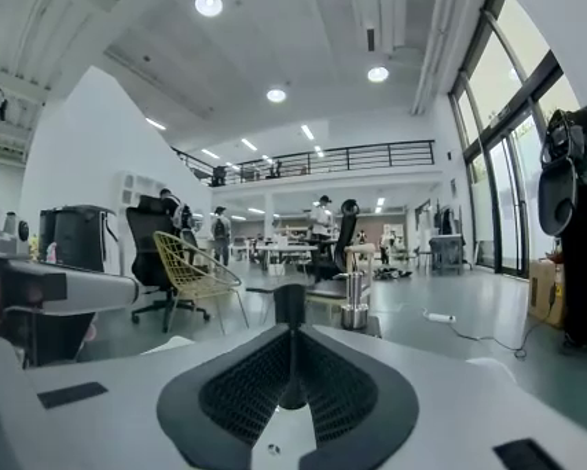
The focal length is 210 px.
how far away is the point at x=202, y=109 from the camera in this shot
20.0 ft

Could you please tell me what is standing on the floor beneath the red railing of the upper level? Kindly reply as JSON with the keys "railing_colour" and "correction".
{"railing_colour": "black", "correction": "The railing of the upper level is black, not red; desks, chairs and people can be seen on the floor below it."}

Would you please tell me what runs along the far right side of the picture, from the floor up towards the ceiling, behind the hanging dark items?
Tall glass windows and doors

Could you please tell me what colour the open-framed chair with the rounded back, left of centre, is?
The open-framed chair is yellow.

